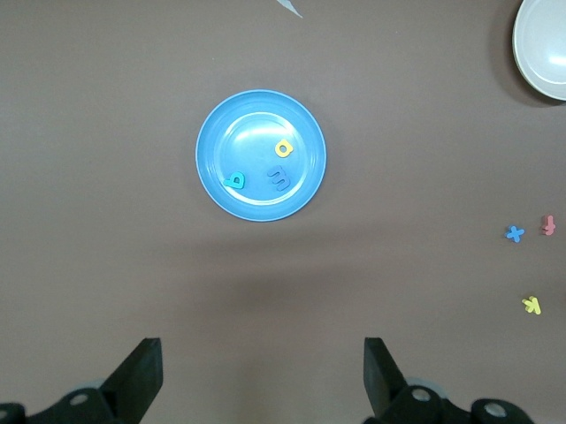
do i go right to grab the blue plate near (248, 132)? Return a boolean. False
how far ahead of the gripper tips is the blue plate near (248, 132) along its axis About 15.1 in, forward only.
